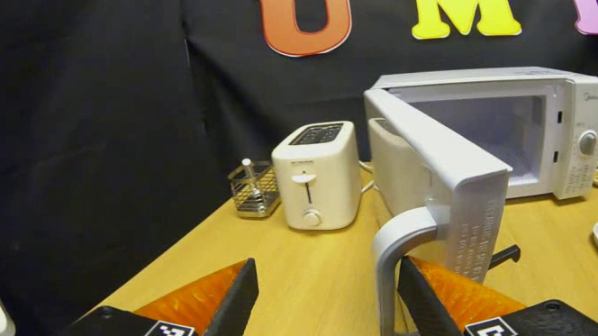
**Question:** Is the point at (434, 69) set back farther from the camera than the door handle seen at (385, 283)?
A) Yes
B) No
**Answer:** A

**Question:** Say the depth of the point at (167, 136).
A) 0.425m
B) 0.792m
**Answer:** B

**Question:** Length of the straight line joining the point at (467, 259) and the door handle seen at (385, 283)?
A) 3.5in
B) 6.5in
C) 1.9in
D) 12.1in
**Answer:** C

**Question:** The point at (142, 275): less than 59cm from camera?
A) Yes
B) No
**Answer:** A

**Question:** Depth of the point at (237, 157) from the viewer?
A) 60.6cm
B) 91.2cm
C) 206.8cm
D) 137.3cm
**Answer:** B

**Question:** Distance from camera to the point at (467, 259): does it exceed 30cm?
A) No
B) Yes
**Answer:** A

